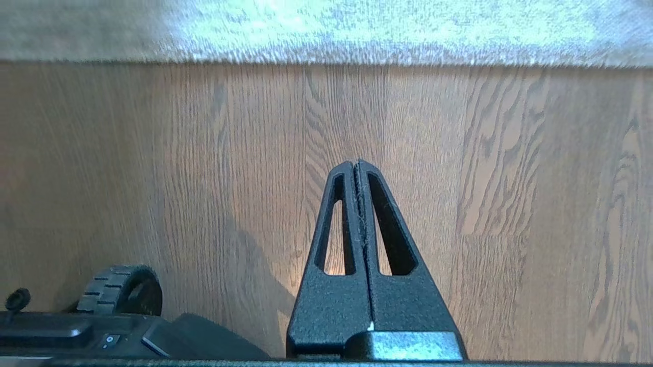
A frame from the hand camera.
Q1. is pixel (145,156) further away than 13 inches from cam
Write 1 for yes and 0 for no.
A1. 1

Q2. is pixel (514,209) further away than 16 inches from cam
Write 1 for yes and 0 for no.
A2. 1

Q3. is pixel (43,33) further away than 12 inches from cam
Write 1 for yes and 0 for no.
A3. 1

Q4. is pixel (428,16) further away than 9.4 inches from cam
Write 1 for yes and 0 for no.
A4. 1

